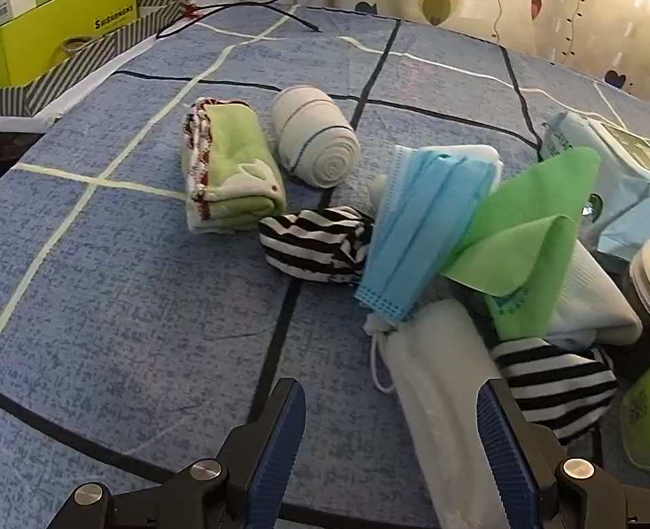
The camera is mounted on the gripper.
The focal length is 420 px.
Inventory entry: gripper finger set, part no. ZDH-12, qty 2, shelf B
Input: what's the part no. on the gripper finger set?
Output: ZDH-12
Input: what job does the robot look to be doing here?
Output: It seems to be picking up or sorting soft items such as cloths and a face mask from a pile.
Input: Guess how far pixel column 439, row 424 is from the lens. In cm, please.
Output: 15.1 cm
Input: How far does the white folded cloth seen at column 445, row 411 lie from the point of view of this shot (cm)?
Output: 15.2 cm
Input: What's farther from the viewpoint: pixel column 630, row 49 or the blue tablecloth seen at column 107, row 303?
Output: Pixel column 630, row 49
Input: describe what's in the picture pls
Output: Soft items including a blue face mask, a green cloth, black-and-white striped fabric and white rolls lie on a blue cloth with dark and pale lines, with gripper fingers at the bottom.
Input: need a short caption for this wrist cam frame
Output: A two-fingered gripper faces a pile of cloths and a blue face mask on a blue checked cloth.
